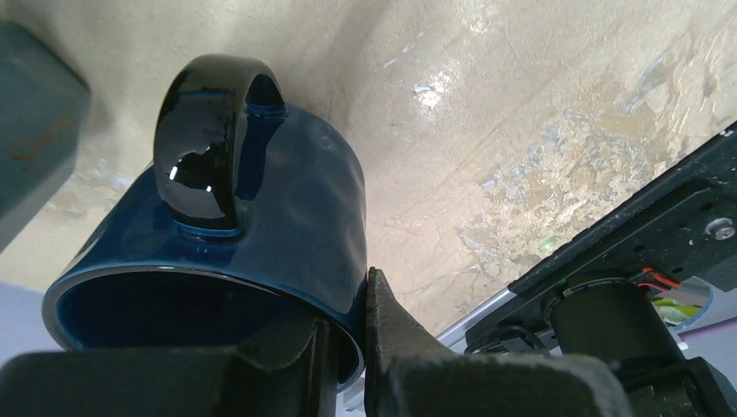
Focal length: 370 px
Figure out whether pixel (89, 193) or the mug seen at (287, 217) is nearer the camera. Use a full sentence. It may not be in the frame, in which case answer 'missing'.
Weighing the mug seen at (287, 217) against pixel (89, 193) for camera distance, the nearer is the mug seen at (287, 217).
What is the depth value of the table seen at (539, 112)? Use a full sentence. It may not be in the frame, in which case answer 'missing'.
As far as I can tell, the table seen at (539, 112) is 18.0 cm from the camera.
